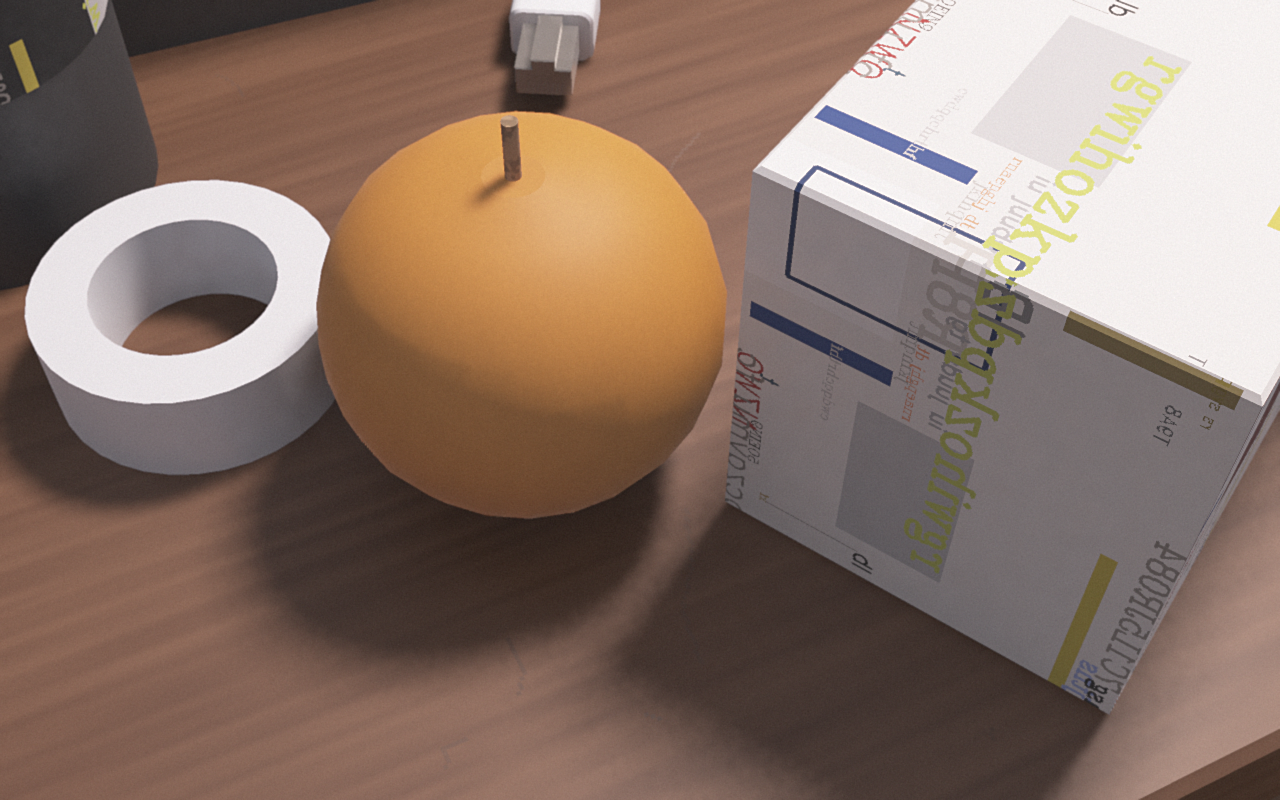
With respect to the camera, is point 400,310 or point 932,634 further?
point 932,634

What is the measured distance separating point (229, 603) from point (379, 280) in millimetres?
62

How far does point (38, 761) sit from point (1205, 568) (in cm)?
18.4

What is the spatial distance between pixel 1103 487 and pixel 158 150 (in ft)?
0.666

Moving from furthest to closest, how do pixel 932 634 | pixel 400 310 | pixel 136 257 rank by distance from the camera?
pixel 136 257 → pixel 932 634 → pixel 400 310

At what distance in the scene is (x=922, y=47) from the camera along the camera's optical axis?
219 millimetres

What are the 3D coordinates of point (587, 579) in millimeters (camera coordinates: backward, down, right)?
(-251, 29, -8)

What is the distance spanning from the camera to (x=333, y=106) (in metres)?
0.324

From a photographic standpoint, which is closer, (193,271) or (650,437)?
(650,437)

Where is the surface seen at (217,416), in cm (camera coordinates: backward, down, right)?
(-25.4, 0.3, -6.9)

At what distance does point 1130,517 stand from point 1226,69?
0.212 ft

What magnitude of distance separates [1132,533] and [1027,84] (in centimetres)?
6.2

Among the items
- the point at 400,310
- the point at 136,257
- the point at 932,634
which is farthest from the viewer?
the point at 136,257

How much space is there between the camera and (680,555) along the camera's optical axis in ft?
0.834

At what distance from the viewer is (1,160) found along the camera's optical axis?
27.0cm

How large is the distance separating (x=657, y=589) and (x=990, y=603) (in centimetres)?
5.2

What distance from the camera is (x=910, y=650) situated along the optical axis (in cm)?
24.3

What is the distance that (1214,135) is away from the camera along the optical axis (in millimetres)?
207

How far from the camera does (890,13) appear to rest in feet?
1.134

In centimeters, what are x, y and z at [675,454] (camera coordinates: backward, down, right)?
(-26.7, 0.9, 0.6)

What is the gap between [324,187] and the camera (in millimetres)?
309

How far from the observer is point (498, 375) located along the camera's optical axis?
21.7 cm
